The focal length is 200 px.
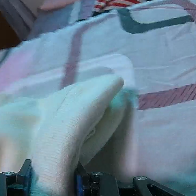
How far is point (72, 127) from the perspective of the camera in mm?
124

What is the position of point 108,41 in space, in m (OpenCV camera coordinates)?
(0.020, -0.096, 0.334)

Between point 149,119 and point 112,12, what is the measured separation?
0.900ft

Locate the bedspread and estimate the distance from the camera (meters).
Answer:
(173,60), 0.250 meters

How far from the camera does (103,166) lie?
0.19 meters

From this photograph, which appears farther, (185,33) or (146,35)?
(146,35)

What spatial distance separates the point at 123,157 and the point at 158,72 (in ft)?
0.39

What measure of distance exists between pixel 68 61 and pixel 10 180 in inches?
10.76

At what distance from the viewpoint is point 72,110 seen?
135mm

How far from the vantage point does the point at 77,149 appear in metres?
0.12

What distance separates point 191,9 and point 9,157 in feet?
1.17

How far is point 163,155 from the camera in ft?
0.58

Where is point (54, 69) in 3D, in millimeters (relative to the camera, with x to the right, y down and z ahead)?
(-74, -50, 339)

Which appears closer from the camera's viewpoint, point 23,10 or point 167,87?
point 167,87

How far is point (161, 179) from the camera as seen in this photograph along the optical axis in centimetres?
16.1

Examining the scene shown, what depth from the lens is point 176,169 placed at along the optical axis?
16.2 cm

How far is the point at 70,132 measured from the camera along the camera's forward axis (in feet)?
0.40

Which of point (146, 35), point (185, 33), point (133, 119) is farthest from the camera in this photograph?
point (146, 35)
